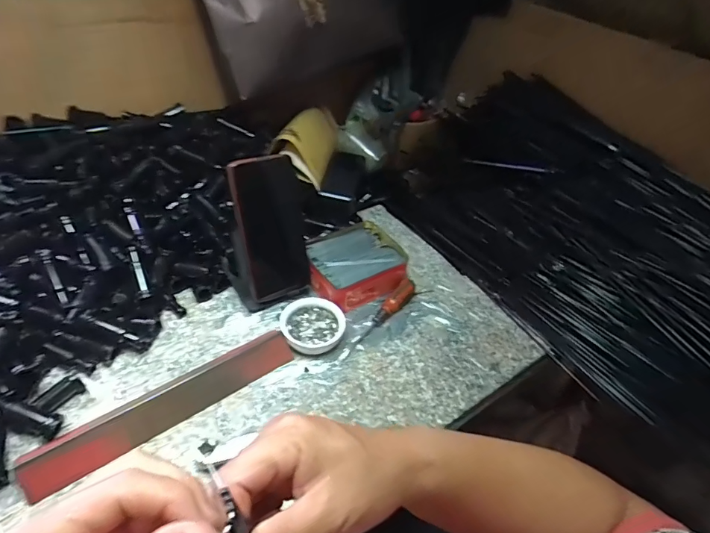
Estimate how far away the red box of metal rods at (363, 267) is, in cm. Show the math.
Edge pixels: (311, 287), (402, 248)
Physical size parallel to the image plane ≈ 13.3 cm
Size in pixels = √((402 - 311)² + (287 - 248)²) = 99 px
Focal length ≈ 440 px
Depth = focal length · physical size / size in pixels = 440 · 13.3 / 99 = 59.1 cm
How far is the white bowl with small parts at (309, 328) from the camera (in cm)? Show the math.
Edge pixels: (279, 326), (346, 326)
Physical size parallel to the image plane ≈ 8.0 cm
Size in pixels = 346 - 279 = 67 px
Depth = focal length · physical size / size in pixels = 440 · 8.0 / 67 = 52.5 cm
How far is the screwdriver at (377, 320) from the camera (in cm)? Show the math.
Edge pixels: (338, 359), (414, 283)
Physical size parallel to the image plane ≈ 13.3 cm
Size in pixels = √((414 - 338)² + (359 - 283)²) = 107 px
Depth = focal length · physical size / size in pixels = 440 · 13.3 / 107 = 54.7 cm
